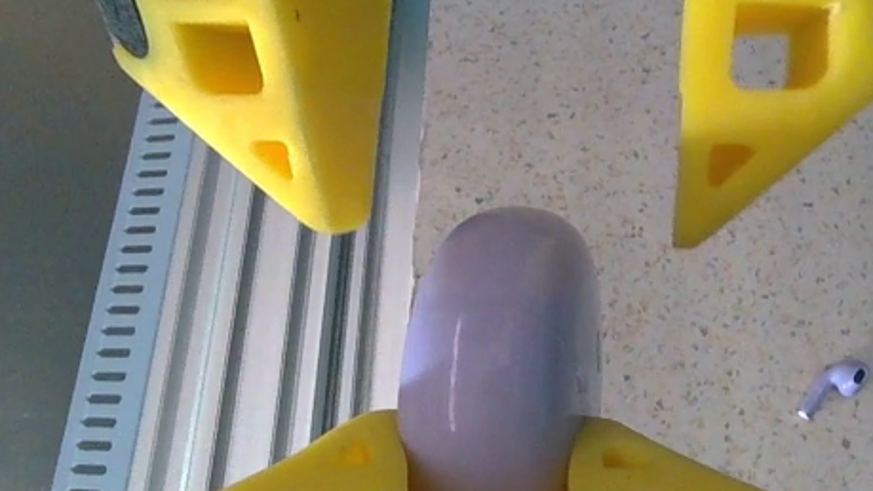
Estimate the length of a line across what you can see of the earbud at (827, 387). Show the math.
Actual size ≈ 3.0 cm
Edge pixels: (801, 403), (866, 365)
Size in pixels = sqrt((866 - 801)^2 + (403 - 365)^2) = 75 px
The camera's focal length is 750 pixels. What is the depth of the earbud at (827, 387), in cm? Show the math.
Distance from the camera = focal length * actual size / size in pixels = 750 * 3.0 / 75 = 30.0 cm
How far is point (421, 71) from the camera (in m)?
0.41
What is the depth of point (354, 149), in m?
0.11
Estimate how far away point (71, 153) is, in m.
0.43
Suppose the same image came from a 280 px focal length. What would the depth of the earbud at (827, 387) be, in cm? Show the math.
Distance from the camera = focal length * actual size / size in pixels = 280 * 3.0 / 75 = 11.2 cm
